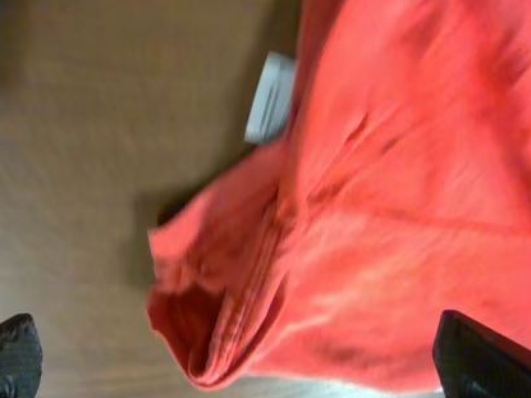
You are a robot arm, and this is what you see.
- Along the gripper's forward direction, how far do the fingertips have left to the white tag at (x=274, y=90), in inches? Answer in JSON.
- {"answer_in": 4}
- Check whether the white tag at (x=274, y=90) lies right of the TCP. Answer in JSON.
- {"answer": true}
